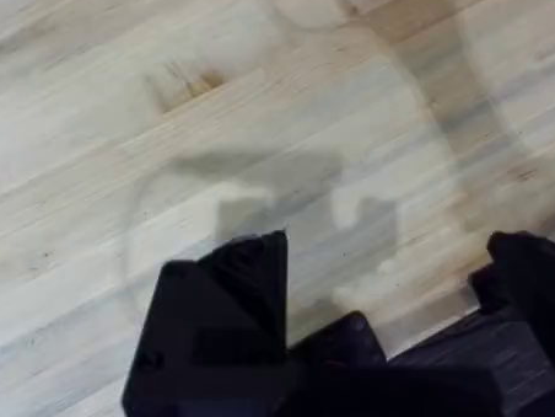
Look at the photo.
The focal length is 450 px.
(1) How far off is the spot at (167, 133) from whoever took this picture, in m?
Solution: 0.478 m.
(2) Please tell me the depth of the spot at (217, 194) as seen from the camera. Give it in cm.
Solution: 48.5 cm.
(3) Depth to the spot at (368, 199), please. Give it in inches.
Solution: 19.6 in.
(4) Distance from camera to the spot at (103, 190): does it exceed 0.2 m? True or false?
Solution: True.
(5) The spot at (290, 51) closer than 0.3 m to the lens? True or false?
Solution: False.
